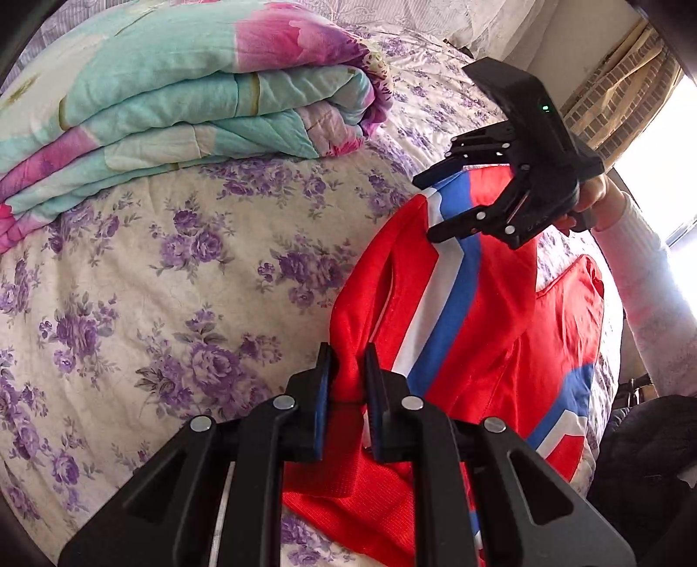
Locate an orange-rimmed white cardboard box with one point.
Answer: No orange-rimmed white cardboard box in view, so I can't say.
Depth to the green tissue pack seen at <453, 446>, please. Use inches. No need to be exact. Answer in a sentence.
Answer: I don't see any green tissue pack in this image.
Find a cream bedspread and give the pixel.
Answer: <130, 283>
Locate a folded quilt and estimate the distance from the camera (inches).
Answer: <182, 91>, 5 inches
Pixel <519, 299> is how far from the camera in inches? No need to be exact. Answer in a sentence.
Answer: The camera is 8 inches from pixel <519, 299>.
